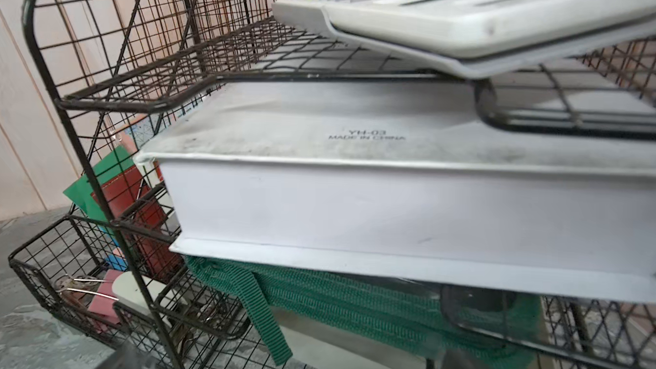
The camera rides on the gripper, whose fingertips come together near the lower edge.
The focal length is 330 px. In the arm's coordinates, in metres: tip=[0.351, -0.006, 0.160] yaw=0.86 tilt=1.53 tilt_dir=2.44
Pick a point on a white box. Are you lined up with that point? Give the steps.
White box: at (427, 206)
Where the gripper would land if lowered straight down: below the picture
Gap right in the picture ≈ 0.048 m
Gap up in the picture ≈ 0.035 m
Picture right, in the arm's axes = (cos(yaw), sin(yaw)) = (cos(0.86), sin(0.86)) = (0.652, 0.758)
Picture up, in the arm's axes = (-sin(yaw), cos(yaw)) = (-0.758, 0.652)
Move = gap right × picture right + gap up × picture up = 0.048 × (0.652, 0.758) + 0.035 × (-0.758, 0.652) = (0.005, 0.059) m
New position = tip + move = (0.351, -0.006) + (0.005, 0.059) = (0.356, 0.053) m
Length of the move = √(0.005² + 0.059²) = 0.059 m
Lined up (within 0.02 m)? 0.059 ≥ 0.02, so no
